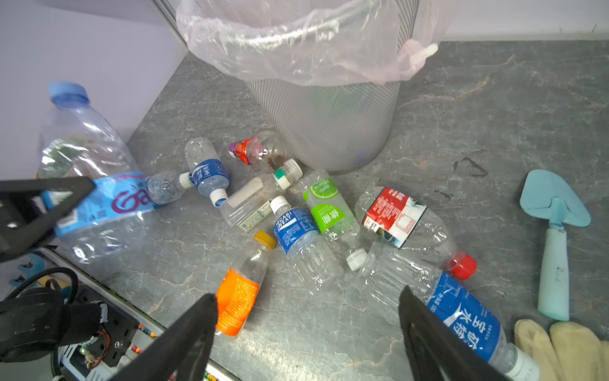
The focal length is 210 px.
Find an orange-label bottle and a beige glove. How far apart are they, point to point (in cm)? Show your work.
Orange-label bottle: pixel (238, 291), depth: about 32.8 cm
Beige glove: pixel (531, 339), depth: about 25.7 cm
Offset in the image plane: about 37.7 cm
Depth offset = 32.8 - 25.7 = 7.1 cm
Straight-line distance = sqrt(offset in the image plane^2 + depth offset^2) = sqrt(37.7^2 + 7.1^2) = 38.4 cm
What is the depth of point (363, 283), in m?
0.294
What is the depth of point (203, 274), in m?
0.413
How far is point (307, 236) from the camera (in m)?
0.329
